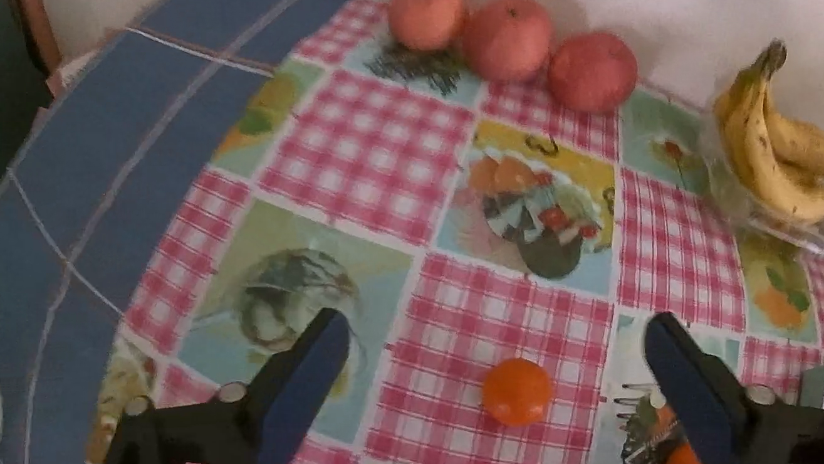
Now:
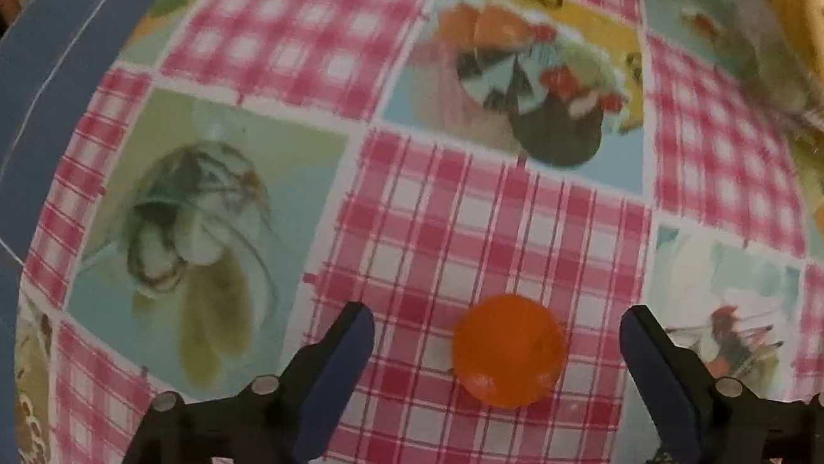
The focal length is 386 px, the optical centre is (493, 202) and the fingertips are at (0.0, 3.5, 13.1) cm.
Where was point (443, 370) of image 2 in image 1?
[475, 406]
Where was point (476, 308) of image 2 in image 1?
[496, 367]
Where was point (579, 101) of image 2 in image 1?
[566, 231]
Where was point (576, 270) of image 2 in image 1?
[560, 345]
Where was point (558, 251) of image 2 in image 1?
[548, 333]
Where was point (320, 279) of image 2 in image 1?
[396, 347]
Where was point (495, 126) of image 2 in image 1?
[509, 252]
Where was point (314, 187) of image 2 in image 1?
[390, 289]
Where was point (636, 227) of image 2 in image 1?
[603, 317]
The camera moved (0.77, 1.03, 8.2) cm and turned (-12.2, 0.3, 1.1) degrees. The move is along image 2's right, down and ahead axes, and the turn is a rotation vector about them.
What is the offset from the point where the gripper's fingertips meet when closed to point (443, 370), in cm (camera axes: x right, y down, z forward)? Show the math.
Same point in image 1: (475, 406)
Lens distortion: too large to triangulate
Depth ≈ 12.1 cm
Right of the camera ≈ -1.7 cm
Down from the camera ≈ 5.7 cm
From the fingertips = (right, down, depth) − fingertips = (-1.7, 5.7, 12.1) − (0.0, 3.5, 13.1) = (-1.7, 2.2, -1.0) cm
Between the fingers? no
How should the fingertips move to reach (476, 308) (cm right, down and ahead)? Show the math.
Same point in image 1: (496, 367)
Lens distortion: too large to triangulate
Depth ≈ 11.0 cm
Right of the camera = (x − centre x) × depth / focal length = (476 − 493) × 11.0 / 386 = -0.5 cm
Down from the camera = (y − centre y) × depth / focal length = (308 − 202) × 11.0 / 386 = 3.0 cm
From the fingertips = (right, down, depth) − fingertips = (-0.5, 3.0, 11.0) − (0.0, 3.5, 13.1) = (-0.5, -0.5, -2.1) cm
Between the fingers? yes
